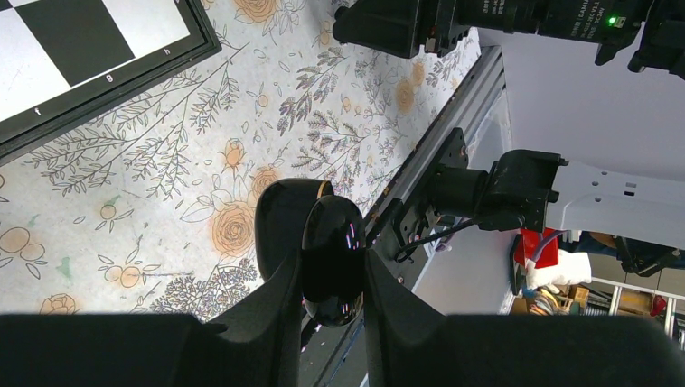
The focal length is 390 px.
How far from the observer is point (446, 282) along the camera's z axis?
60.1 centimetres

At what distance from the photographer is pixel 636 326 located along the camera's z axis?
0.034 meters

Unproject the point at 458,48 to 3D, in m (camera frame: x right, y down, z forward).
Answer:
(0.162, -0.203, 0.545)

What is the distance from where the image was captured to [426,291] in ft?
1.796

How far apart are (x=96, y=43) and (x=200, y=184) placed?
0.334 feet

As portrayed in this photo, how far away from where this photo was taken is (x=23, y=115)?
0.553 feet

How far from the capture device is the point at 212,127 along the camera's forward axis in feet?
0.866

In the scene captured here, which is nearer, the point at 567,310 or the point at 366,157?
the point at 366,157

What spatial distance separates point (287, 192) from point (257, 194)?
153 millimetres

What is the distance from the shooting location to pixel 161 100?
23.5 cm

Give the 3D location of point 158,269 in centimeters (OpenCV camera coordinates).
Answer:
(-11.7, 4.8, 24.4)

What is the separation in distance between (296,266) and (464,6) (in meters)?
0.238

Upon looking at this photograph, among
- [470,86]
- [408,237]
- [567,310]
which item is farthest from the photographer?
[567,310]

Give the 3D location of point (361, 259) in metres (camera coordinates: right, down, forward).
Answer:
(0.007, 0.023, 0.135)

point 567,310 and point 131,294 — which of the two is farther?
point 567,310

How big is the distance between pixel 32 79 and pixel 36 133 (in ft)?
0.076

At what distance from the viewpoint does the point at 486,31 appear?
0.653 m

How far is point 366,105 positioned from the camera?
15.56 inches

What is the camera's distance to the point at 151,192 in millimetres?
236

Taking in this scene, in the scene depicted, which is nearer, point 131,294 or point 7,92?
point 7,92

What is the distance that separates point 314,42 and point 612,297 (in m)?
3.968

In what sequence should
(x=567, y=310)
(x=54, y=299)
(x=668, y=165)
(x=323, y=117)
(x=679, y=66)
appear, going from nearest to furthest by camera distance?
(x=54, y=299) → (x=679, y=66) → (x=323, y=117) → (x=668, y=165) → (x=567, y=310)

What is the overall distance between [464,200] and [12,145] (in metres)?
0.422
